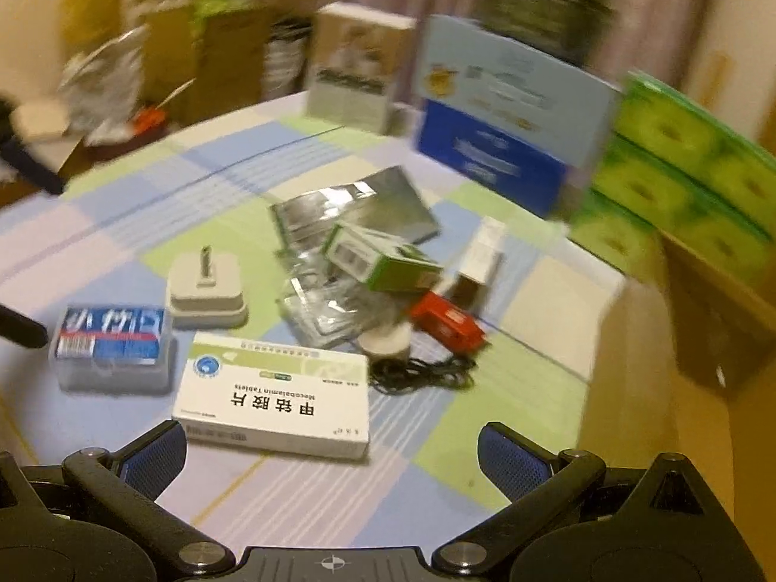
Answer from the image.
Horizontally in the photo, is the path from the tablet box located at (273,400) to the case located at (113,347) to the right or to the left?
left
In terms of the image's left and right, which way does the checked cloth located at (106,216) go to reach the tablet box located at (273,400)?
right
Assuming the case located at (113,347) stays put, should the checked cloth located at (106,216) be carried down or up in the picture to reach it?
down
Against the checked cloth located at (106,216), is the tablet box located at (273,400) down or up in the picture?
down
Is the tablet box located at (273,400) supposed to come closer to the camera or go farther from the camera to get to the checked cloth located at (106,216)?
farther
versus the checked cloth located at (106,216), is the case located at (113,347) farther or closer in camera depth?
closer
